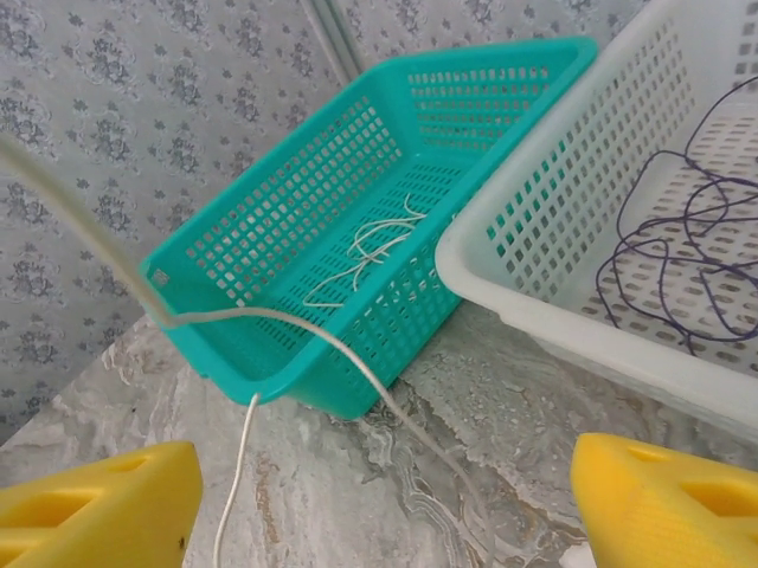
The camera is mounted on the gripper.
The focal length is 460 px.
Can you tell me the distance from the gripper's fingers to the white basket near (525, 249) in mm? Number only.
225
